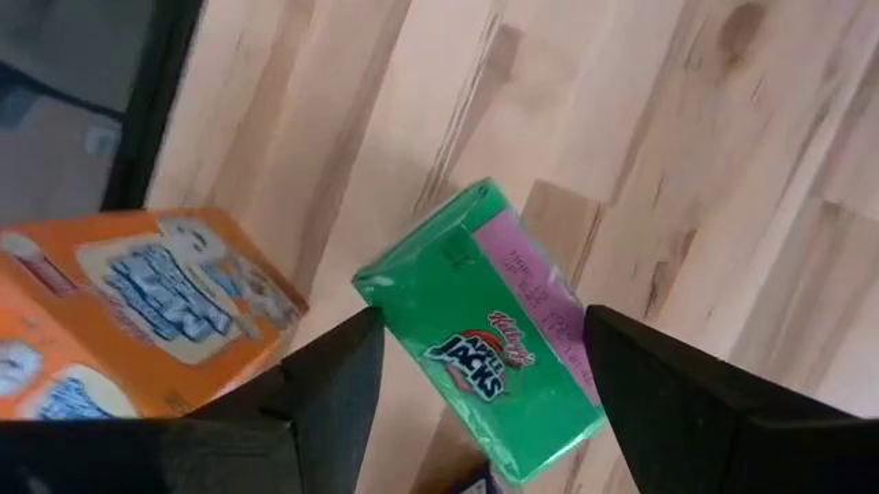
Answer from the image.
Operator: How far would the fingers have to move in a straight line to touch the box at (x=151, y=309)?
A: 21 centimeters
B: 11 centimeters
Robot: B
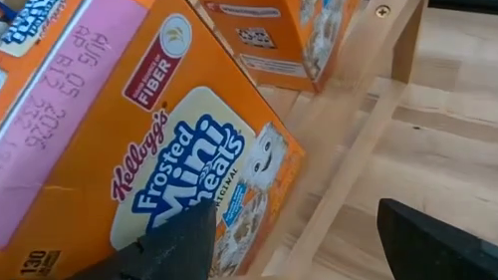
Operator: How far would the fingers have to move in a straight line to touch the orange box at (x=280, y=16)?
A: 7 centimeters
B: 5 centimeters
C: 3 centimeters
Robot: A
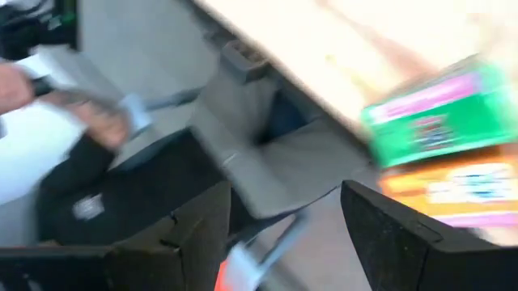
Operator: How far would the fingers have to move in a straight line to touch the orange box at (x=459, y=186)?
A: 1 centimeter
B: 3 centimeters
C: 6 centimeters
D: 12 centimeters
Robot: D
